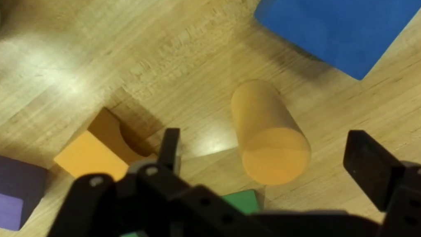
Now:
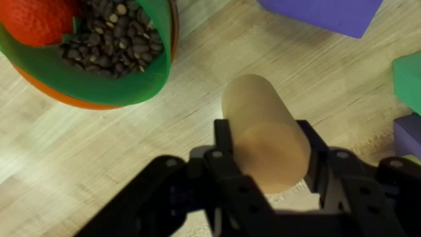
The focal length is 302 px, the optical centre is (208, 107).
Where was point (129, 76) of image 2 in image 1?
out of view
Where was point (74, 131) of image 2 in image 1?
out of view
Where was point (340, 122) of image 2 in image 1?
out of view
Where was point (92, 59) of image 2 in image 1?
out of view
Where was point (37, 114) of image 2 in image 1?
out of view
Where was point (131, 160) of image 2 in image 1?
out of view
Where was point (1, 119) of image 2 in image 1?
out of view
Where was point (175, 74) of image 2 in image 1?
out of view
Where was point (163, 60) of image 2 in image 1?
out of view
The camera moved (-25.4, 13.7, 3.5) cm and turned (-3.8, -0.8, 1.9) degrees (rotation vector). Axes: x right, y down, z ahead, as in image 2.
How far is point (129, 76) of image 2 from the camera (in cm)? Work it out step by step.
Same point in image 1: out of view, so can't triangulate
Depth ≈ 23.1 cm
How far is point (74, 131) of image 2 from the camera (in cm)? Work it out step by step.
Same point in image 1: out of view, so can't triangulate
Depth ≈ 30.3 cm
